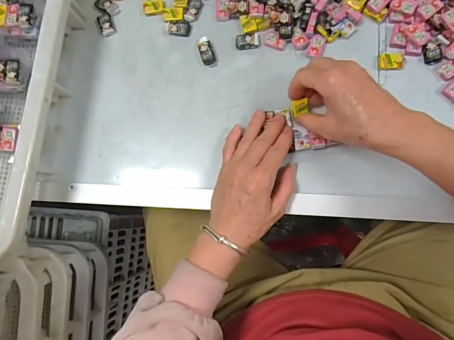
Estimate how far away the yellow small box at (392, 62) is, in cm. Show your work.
Opposite edges: (378, 60), (404, 60)
Physical span ≈ 3.1 cm
Apparent span = 404 − 378 = 26 px
Focal length ≈ 340 px
Distance = focal length × physical span ÷ apparent span = 340 × 3.1 ÷ 26 = 40.5 cm
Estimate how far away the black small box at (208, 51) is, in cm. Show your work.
Opposite edges: (201, 37), (211, 65)
Physical span ≈ 3.7 cm
Apparent span = √((211 − 201)² + (65 − 37)²) = 30 px
Distance = focal length × physical span ÷ apparent span = 340 × 3.7 ÷ 30 = 41.9 cm
